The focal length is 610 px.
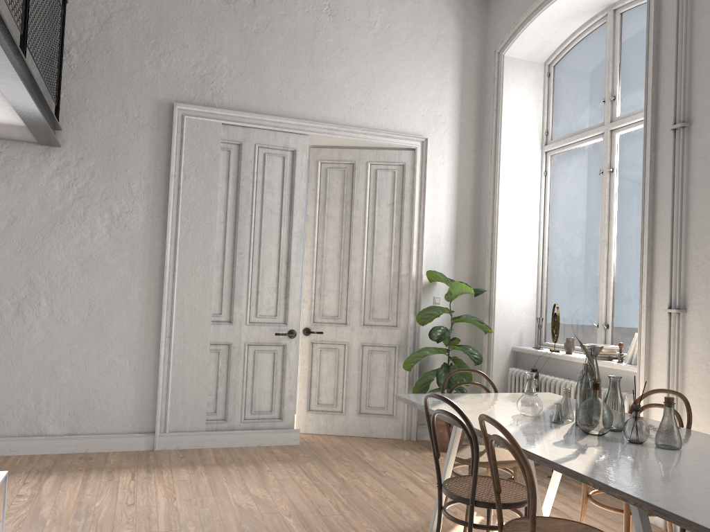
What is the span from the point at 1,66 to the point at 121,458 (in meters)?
3.03

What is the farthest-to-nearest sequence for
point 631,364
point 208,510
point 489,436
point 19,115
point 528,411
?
point 631,364
point 19,115
point 208,510
point 528,411
point 489,436

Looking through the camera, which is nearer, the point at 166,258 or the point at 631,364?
the point at 631,364

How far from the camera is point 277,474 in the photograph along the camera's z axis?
460 centimetres

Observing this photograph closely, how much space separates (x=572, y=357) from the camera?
504 centimetres

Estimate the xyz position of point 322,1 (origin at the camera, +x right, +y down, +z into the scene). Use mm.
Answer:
(-299, -2511, 5707)

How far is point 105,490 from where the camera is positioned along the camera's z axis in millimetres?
4070

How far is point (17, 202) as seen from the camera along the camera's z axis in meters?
4.85

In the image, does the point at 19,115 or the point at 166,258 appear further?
the point at 166,258

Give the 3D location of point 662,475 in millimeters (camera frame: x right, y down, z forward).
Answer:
(1079, 717, 2157)

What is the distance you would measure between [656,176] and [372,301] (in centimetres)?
280

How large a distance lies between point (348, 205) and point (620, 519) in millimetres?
3542

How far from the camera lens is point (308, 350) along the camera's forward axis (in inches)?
236

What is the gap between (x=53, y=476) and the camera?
4.30m

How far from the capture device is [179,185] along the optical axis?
5242 mm

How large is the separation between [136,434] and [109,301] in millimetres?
1122

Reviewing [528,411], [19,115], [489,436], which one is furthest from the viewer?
[19,115]

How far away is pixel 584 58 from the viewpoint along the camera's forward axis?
18.3 feet

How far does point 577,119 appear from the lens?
5.61 m

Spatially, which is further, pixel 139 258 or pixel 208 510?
pixel 139 258

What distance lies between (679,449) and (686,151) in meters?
2.09

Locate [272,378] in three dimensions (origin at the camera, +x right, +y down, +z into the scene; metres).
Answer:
(-0.74, 0.96, 5.52)

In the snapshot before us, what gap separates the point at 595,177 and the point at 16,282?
16.0 feet
